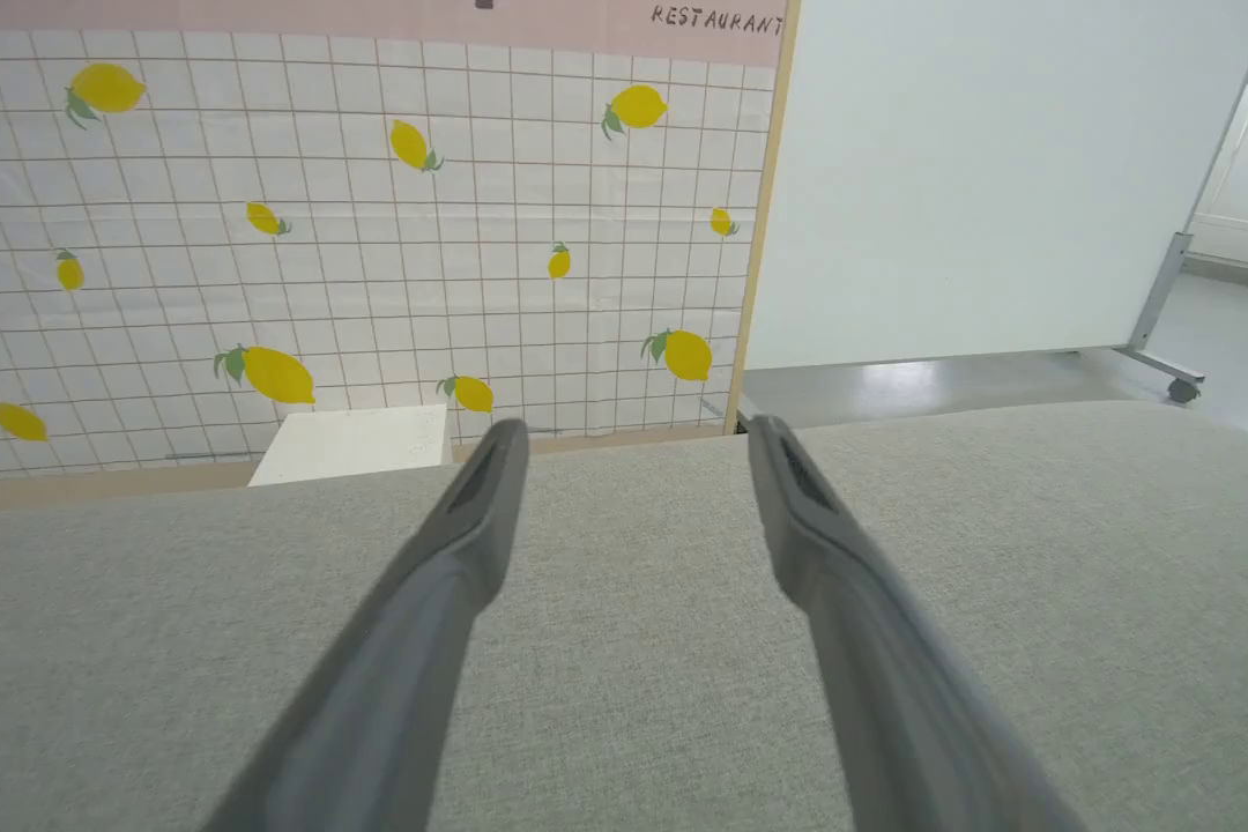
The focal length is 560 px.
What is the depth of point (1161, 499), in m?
0.342
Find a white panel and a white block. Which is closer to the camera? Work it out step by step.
White panel: at (979, 173), depth ≈ 106.0 cm
White block: at (354, 445), depth ≈ 73.3 cm
Depths: 73.3 < 106.0
Closer: white block
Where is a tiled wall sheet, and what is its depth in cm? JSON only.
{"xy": [287, 231], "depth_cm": 67.6}
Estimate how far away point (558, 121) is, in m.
0.691
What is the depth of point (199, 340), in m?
0.710
